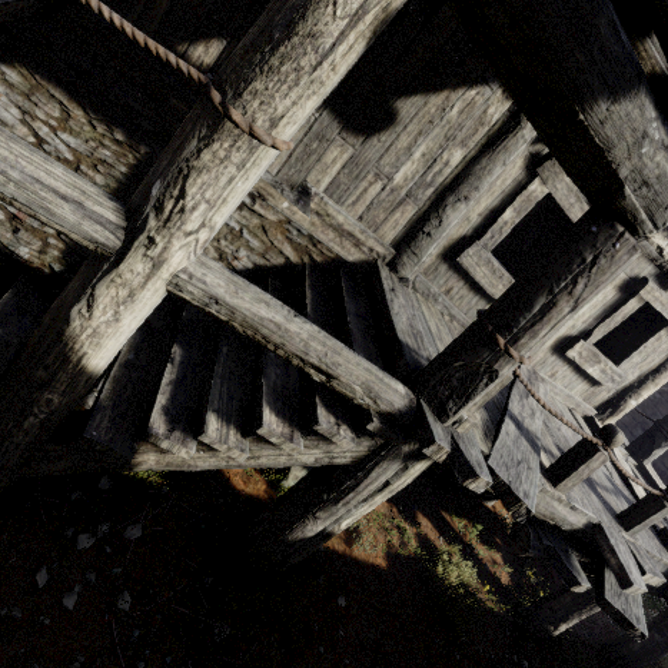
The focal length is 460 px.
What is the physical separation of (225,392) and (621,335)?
619cm

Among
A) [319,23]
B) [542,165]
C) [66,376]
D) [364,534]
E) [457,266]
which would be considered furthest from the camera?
[364,534]

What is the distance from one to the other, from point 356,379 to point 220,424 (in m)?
1.02

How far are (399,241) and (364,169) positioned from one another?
912 mm

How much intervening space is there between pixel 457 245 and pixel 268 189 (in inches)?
90.1

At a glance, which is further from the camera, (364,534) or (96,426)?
(364,534)

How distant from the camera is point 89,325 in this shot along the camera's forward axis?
100 inches

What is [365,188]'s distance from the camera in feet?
15.3

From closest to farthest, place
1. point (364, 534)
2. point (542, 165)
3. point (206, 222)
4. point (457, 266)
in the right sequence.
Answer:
point (206, 222) < point (542, 165) < point (457, 266) < point (364, 534)

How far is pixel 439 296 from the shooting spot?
561cm

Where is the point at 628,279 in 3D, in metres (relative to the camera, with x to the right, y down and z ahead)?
(3.84, -0.72, 5.96)

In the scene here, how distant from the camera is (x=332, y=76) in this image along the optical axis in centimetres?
203

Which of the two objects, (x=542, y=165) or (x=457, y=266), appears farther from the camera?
(x=457, y=266)

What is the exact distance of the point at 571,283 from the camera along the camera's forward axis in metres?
3.00

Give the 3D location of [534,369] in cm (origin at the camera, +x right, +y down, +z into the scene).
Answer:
(282, 49, 651)

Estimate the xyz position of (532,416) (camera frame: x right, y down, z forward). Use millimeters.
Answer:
(2195, 906, 5132)

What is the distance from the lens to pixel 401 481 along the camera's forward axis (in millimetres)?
3798

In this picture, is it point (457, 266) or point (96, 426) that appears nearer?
point (96, 426)

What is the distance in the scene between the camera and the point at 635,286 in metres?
5.98

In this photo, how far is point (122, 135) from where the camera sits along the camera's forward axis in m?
4.04

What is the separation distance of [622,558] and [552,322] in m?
2.92

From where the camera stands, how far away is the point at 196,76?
6.66 feet

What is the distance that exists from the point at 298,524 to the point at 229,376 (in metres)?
1.37
